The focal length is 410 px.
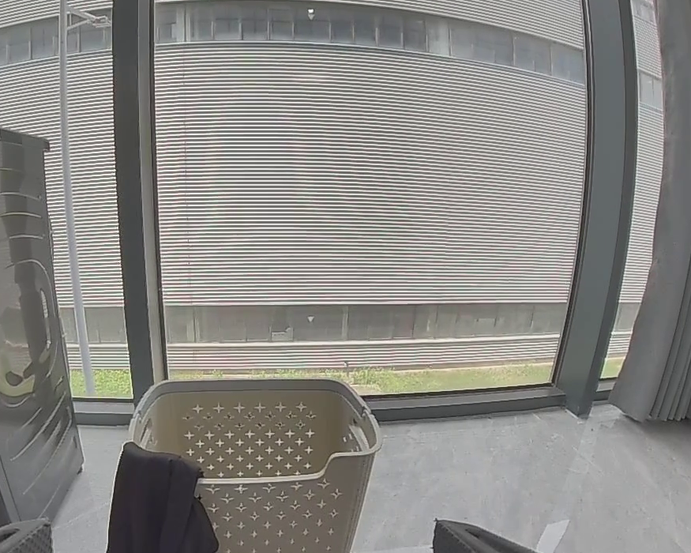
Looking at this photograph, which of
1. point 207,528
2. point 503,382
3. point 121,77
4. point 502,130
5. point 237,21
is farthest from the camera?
point 503,382

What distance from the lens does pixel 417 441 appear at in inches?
47.74

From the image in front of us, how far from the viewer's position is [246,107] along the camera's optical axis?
1.05m

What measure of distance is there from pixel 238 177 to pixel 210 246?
0.676 feet

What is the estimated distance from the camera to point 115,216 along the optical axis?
3.302 feet

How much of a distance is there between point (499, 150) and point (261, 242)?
0.79 m

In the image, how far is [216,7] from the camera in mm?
971

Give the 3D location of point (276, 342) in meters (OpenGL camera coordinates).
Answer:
(-0.204, -0.199, -1.226)

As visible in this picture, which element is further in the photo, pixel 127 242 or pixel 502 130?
pixel 502 130

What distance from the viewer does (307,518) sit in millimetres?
551

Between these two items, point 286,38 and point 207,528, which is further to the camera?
point 286,38

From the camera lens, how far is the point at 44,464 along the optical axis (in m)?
0.64

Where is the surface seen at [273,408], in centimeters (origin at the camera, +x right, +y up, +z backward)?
(-13.1, -25.2, -75.7)

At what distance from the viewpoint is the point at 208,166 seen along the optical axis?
1.05 meters

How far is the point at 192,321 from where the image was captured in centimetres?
113.8

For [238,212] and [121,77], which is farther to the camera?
[238,212]

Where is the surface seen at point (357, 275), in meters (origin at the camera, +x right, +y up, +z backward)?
(0.036, 0.004, -1.243)

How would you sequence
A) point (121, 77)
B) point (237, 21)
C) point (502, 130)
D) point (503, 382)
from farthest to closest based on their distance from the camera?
point (503, 382) → point (502, 130) → point (237, 21) → point (121, 77)

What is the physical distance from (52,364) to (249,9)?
41.07 inches

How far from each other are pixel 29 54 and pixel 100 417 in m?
1.12

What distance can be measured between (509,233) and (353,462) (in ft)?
3.42

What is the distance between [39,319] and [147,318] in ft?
1.03

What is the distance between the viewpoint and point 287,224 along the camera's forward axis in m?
1.15
